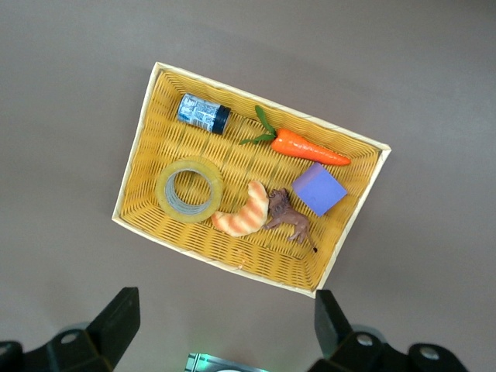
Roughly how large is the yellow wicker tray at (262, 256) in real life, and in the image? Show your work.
Physical span: about 38.1 cm
Opposite edges: (133, 143), (352, 223)
Span in pixels = sqrt((352 - 133)^2 + (223 - 143)^2) = 233 px
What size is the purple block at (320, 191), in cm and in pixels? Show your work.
Physical span: about 7.3 cm
Opposite edges: (303, 174), (334, 205)
Span in pixels = sqrt((334 - 303)^2 + (205 - 174)^2) = 44 px
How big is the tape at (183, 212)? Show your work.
Physical span: about 11.3 cm
Opposite edges: (158, 201), (221, 180)
Span in pixels = sqrt((221 - 158)^2 + (201 - 180)^2) = 66 px
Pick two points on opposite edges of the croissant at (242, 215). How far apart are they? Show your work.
Physical span: about 10.3 cm
Opposite edges: (224, 231), (267, 194)
Span in pixels = sqrt((267 - 224)^2 + (231 - 194)^2) = 57 px
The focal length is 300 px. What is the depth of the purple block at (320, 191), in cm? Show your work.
Distance = focal length * physical span / span in pixels = 300 * 7.3 / 44 = 49.8 cm
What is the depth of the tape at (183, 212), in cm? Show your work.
Distance = focal length * physical span / span in pixels = 300 * 11.3 / 66 = 51.4 cm
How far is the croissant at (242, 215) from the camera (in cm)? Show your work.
Distance = focal length * physical span / span in pixels = 300 * 10.3 / 57 = 54.2 cm
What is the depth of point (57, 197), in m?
0.57
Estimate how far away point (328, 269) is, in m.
0.52
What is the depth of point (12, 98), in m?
0.54
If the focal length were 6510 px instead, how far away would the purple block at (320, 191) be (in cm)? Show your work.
Distance = focal length * physical span / span in pixels = 6510 * 7.3 / 44 = 1080.1 cm
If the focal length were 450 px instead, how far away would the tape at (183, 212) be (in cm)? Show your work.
Distance = focal length * physical span / span in pixels = 450 * 11.3 / 66 = 77.0 cm
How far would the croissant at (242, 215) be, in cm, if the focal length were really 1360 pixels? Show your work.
Distance = focal length * physical span / span in pixels = 1360 * 10.3 / 57 = 245.8 cm
